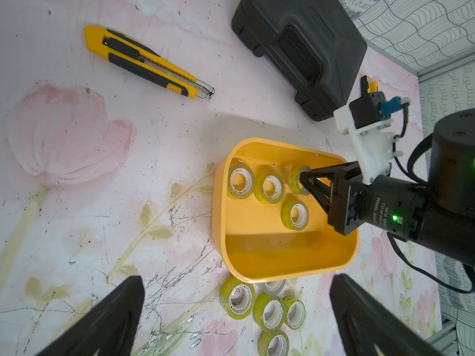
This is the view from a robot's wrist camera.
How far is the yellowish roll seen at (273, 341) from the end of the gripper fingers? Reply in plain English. Around 27.9 cm to the yellowish roll seen at (273, 341).
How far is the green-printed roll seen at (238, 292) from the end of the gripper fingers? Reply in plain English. Around 21.7 cm to the green-printed roll seen at (238, 292).
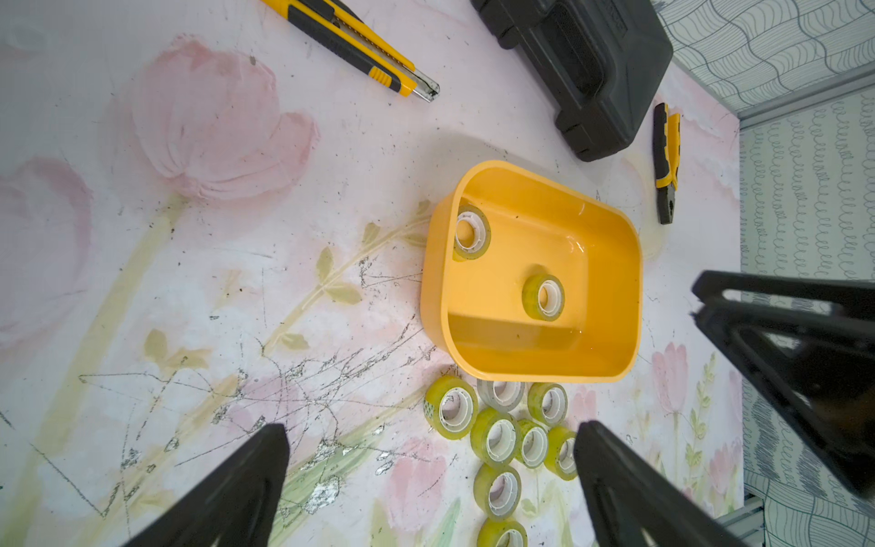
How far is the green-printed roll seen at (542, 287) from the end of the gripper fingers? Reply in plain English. Around 27.7 cm to the green-printed roll seen at (542, 287).
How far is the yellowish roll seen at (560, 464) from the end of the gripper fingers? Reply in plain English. Around 31.0 cm to the yellowish roll seen at (560, 464).
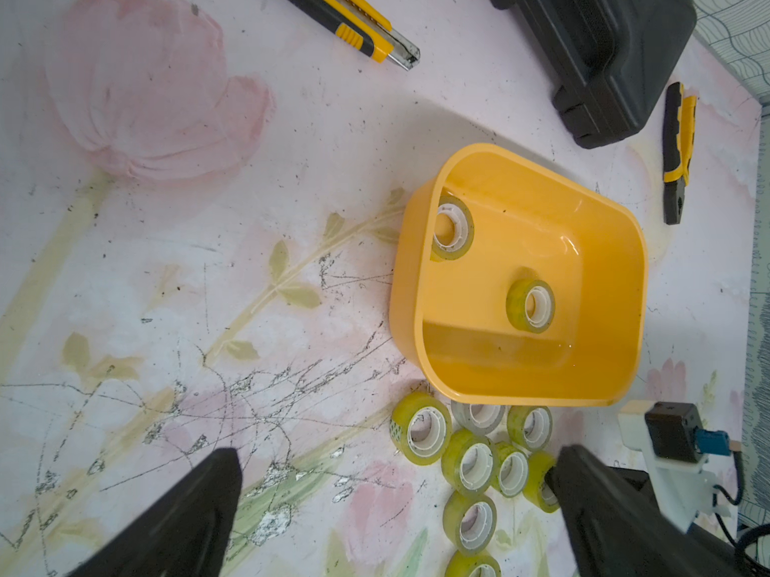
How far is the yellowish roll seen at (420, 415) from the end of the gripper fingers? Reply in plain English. Around 18.8 cm to the yellowish roll seen at (420, 415).
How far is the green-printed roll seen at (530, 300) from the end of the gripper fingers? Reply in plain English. Around 26.6 cm to the green-printed roll seen at (530, 300).
